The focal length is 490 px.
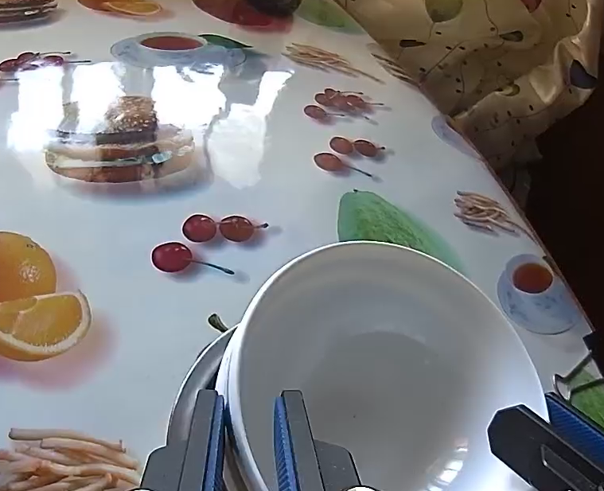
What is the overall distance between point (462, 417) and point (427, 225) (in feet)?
0.61

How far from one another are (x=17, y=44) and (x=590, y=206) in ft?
3.40

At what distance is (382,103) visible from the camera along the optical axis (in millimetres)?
417

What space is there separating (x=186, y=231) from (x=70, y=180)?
0.07 m

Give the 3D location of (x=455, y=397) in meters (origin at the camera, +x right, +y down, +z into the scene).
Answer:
(0.057, 0.054, 0.166)

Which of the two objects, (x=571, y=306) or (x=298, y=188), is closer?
(x=298, y=188)

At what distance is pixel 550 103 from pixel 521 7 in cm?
15.2

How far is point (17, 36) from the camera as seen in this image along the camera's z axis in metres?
0.32

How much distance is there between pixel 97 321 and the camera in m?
0.20

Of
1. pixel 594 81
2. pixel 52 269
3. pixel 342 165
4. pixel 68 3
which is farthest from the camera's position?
pixel 594 81

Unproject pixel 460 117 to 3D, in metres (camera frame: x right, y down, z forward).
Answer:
(0.219, -0.176, 0.632)

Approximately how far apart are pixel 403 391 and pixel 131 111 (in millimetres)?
243

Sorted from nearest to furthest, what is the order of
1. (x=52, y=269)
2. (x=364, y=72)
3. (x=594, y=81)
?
(x=52, y=269), (x=364, y=72), (x=594, y=81)

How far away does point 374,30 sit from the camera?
0.62m

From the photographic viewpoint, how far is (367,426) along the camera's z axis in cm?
16.0

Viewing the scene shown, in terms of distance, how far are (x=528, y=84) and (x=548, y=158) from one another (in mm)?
431

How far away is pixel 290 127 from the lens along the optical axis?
346 mm

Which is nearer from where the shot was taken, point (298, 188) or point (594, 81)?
point (298, 188)

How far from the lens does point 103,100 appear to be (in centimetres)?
29.8

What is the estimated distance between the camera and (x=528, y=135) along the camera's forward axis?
63.4 cm

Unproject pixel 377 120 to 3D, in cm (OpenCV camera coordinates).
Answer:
(6.4, -10.3, 39.4)

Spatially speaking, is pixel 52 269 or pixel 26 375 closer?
pixel 26 375

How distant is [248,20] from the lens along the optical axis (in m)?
0.44
